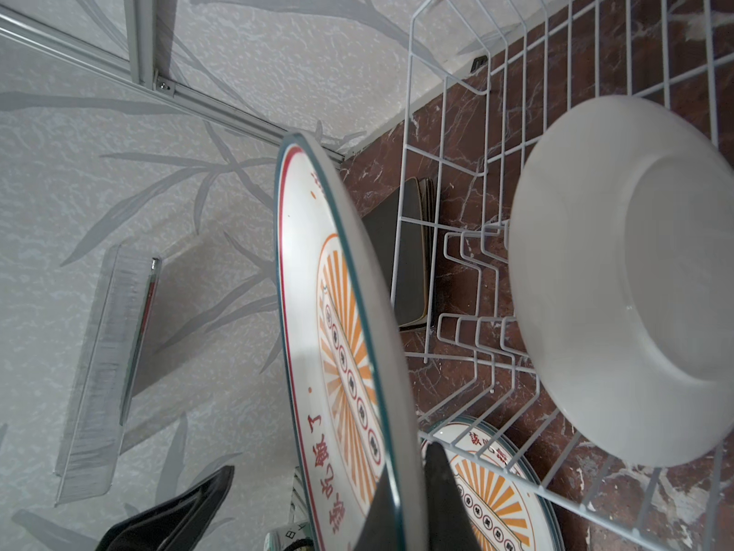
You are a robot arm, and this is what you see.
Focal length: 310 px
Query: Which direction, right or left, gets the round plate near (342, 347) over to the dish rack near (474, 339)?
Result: right
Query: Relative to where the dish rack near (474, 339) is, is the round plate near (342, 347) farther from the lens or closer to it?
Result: closer
